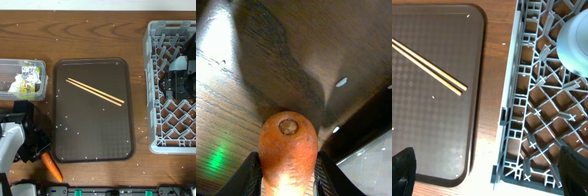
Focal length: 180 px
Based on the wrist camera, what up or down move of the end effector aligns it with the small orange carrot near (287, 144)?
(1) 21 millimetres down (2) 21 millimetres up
2

